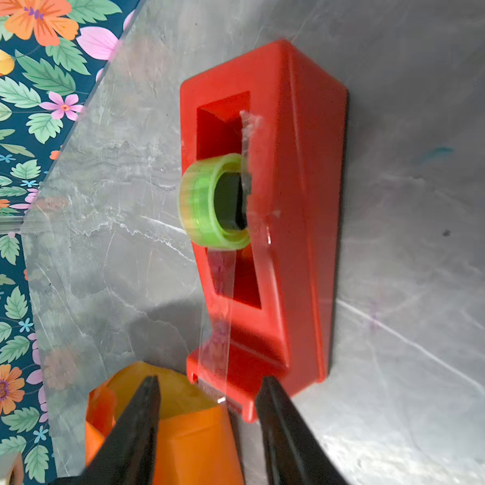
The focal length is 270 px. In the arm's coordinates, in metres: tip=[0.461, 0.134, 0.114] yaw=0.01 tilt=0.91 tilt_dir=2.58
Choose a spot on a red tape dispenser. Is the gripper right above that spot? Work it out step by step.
Red tape dispenser: pixel (266, 106)
Spot straight below the gripper: (279, 347)
Offset right in the image ≈ 0.009 m (measured parallel to the ground, though from here the point appears left of the landing spot)
Offset up in the image ≈ 0.095 m
Image right, in the arm's axes = (cos(yaw), sin(yaw)) = (cos(0.01), sin(0.01)) = (1.000, 0.010)
Image up, in the arm's axes = (-sin(yaw), cos(yaw)) = (-0.010, 1.000)
Move = offset right · image right + offset up · image up = 0.009 · (1.000, 0.010) + 0.095 · (-0.010, 1.000) = (0.008, 0.095) m
Goal = tip + move = (0.461, 0.134) + (0.008, 0.095) = (0.469, 0.229) m
Length of the move = √(0.008² + 0.095²) = 0.095 m
Lined up (within 0.02 m)? 0.095 ≥ 0.02, so no
